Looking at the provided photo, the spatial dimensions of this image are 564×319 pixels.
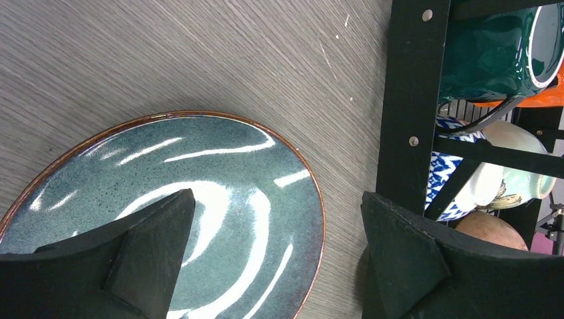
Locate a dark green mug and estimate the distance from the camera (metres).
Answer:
[489, 56], 0.204 metres

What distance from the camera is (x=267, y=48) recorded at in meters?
0.213

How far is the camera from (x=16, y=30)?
0.467 feet

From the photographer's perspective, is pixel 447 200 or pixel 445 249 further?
pixel 447 200

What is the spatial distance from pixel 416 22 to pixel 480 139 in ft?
0.369

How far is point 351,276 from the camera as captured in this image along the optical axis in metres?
0.315

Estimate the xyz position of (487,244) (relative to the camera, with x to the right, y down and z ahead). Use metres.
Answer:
(0.055, 0.023, 0.077)

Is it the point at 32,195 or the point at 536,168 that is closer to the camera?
the point at 32,195

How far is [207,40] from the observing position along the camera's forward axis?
190 millimetres

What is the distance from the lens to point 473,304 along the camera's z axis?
6.3cm

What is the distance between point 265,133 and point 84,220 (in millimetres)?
120

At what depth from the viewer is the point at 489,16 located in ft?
0.653

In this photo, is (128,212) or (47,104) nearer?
(47,104)

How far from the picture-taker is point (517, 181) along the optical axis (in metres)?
0.321

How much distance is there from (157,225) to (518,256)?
4.16 inches

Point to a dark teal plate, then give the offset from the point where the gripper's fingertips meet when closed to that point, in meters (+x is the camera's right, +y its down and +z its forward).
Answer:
(219, 173), offset (-0.040, -0.009, 0.052)

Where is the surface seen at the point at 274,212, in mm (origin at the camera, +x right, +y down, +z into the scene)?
(-6, 42, 231)

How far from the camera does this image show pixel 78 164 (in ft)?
0.477

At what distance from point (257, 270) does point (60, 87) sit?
18.5 cm
